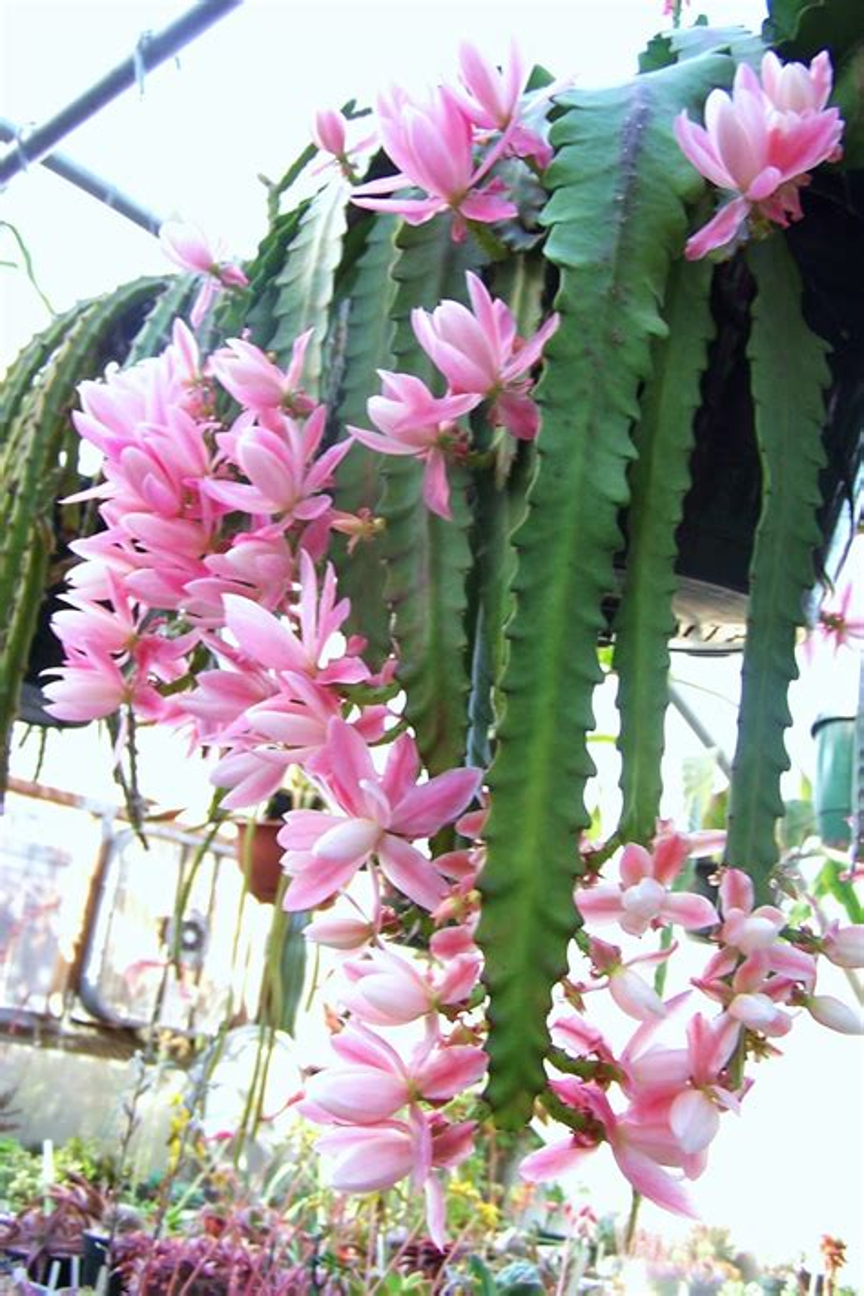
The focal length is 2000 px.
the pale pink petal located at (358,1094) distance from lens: 73.6 centimetres
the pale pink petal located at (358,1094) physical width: 2.1 centimetres
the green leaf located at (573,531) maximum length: 42.0 centimetres
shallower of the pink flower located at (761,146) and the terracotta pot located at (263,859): the pink flower
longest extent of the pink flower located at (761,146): 10.2 centimetres
